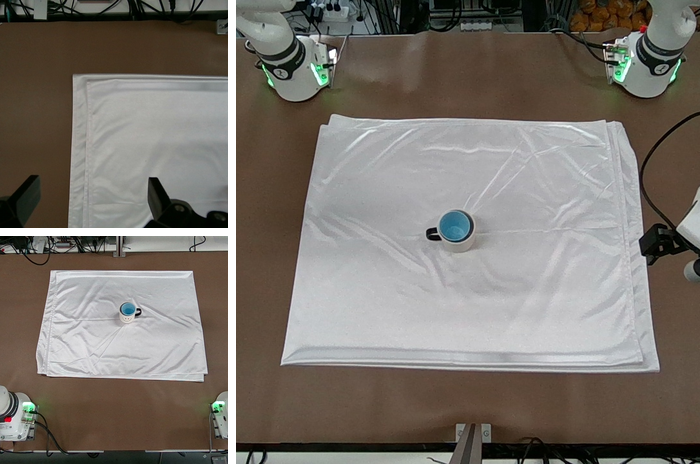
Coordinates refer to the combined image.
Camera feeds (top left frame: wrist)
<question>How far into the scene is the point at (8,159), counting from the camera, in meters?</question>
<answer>Somewhere near 0.518 m.</answer>
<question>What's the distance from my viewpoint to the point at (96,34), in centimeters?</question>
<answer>About 53.1 cm.</answer>
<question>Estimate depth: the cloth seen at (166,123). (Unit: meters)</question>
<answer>0.525 m or so.</answer>
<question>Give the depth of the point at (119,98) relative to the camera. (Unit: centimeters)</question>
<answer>Somewhere near 52.3 cm.</answer>
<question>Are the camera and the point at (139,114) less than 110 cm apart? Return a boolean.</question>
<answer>True</answer>
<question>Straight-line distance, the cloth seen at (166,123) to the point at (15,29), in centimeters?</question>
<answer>Around 51.6 cm.</answer>
